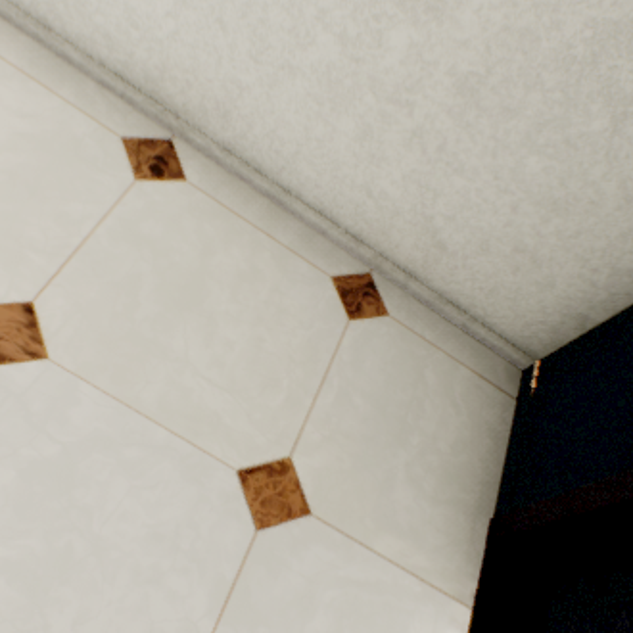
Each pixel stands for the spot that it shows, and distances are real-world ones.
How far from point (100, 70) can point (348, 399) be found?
1.23 metres

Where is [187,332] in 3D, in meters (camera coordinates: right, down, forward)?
(-0.35, 0.05, 1.62)

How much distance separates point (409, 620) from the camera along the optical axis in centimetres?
148

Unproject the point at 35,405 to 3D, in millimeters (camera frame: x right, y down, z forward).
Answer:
(-640, 206, 1330)

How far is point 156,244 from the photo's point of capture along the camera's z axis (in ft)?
5.68

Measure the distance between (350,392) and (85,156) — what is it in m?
1.01

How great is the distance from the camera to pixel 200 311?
1.68 metres

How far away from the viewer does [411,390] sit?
1895 millimetres

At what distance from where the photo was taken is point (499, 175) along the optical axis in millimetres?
1759

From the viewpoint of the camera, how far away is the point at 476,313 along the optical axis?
210cm

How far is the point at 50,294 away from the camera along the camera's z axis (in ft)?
4.91

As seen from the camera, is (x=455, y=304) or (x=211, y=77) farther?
(x=455, y=304)

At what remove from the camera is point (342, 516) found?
1.55 m

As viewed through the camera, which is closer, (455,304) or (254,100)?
(254,100)

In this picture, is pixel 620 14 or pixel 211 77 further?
pixel 211 77

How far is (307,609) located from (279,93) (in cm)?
137

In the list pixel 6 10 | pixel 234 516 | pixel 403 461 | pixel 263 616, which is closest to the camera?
pixel 263 616

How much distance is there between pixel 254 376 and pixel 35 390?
0.56 meters

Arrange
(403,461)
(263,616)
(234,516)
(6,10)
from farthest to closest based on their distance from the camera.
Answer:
(6,10)
(403,461)
(234,516)
(263,616)

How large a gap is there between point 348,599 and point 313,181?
121cm

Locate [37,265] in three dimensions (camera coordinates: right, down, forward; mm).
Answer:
(-704, -120, 1522)

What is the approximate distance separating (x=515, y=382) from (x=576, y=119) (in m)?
0.87

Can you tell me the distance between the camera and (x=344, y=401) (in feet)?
5.74
